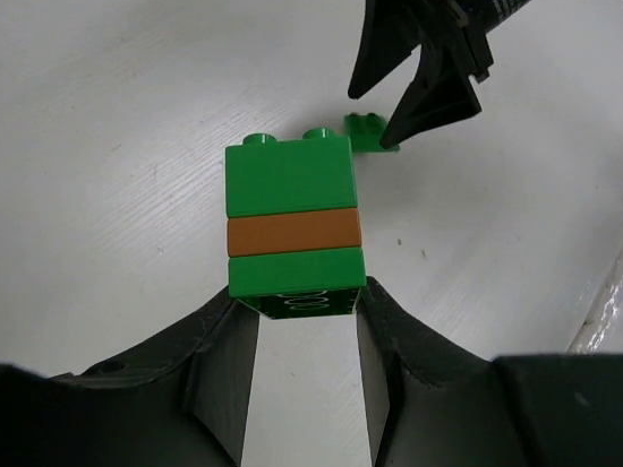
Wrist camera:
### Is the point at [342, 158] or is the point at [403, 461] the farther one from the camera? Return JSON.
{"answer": "point at [342, 158]"}

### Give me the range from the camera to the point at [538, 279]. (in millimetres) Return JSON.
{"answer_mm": 452}

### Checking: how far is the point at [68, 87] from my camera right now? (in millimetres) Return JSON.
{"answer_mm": 350}

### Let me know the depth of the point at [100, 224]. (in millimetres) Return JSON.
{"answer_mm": 332}

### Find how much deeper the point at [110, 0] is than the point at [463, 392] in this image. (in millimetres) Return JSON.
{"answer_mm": 336}

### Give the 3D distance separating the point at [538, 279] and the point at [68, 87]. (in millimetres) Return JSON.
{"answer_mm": 468}

